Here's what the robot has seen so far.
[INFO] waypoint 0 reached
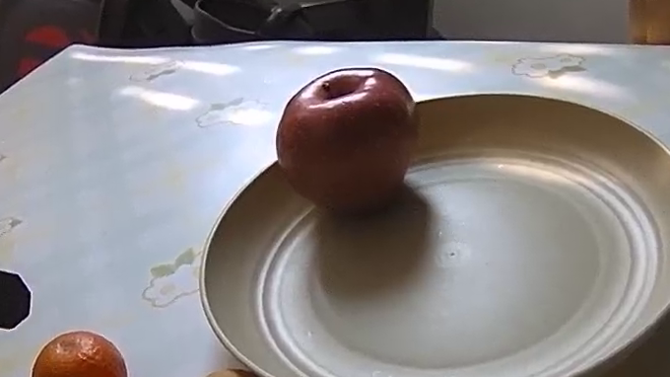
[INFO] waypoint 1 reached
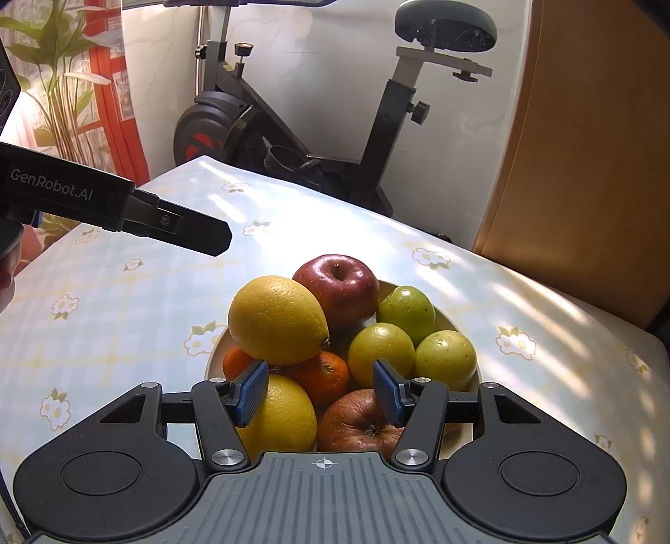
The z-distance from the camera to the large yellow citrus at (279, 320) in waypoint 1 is 178mm.
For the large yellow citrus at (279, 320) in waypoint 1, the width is 56mm.
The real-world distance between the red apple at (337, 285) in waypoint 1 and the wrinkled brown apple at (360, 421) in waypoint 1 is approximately 101mm.
